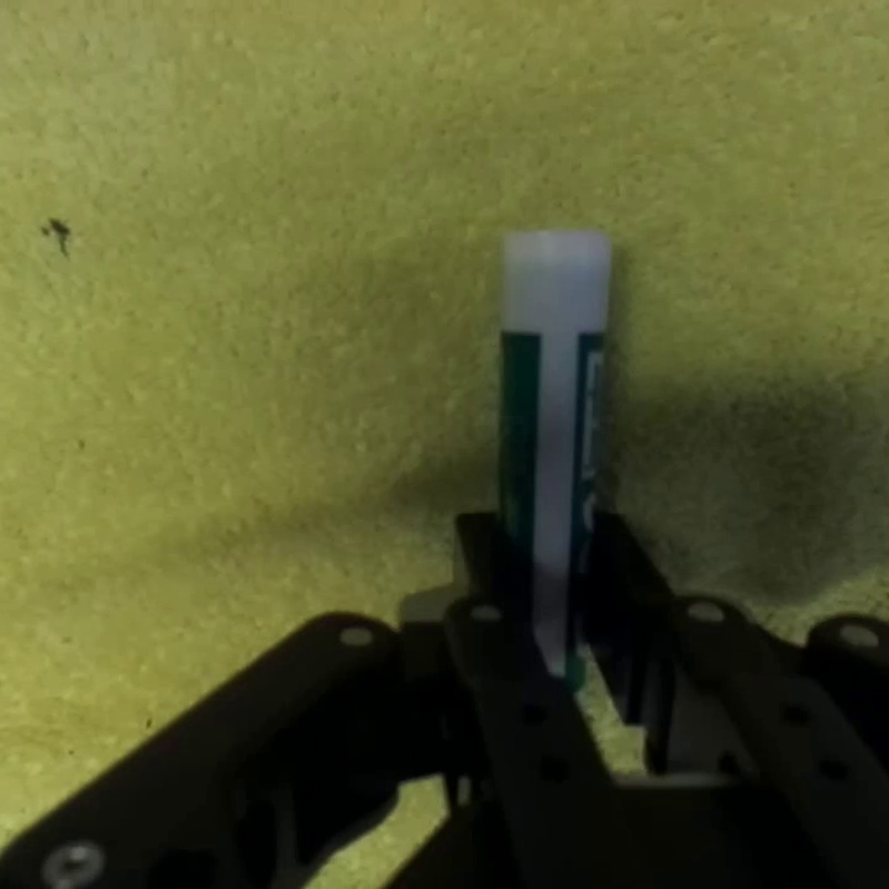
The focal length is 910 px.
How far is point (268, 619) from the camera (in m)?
0.186
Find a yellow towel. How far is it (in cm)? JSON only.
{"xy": [136, 405], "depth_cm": 18.4}
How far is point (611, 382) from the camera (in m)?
0.166
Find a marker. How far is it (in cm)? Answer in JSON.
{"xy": [558, 261], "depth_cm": 14.5}
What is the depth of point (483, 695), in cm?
10.0
